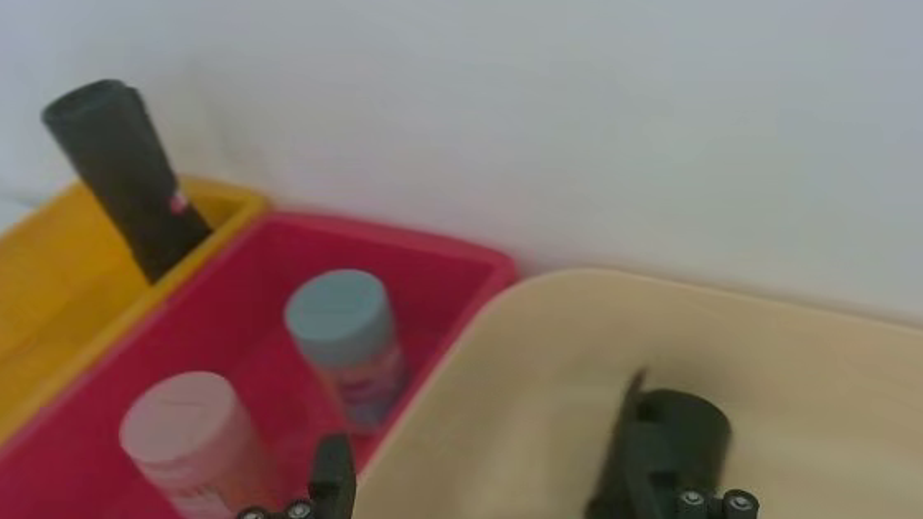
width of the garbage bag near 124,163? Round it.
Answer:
roughly 5 cm
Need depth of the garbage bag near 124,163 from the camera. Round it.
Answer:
roughly 35 cm
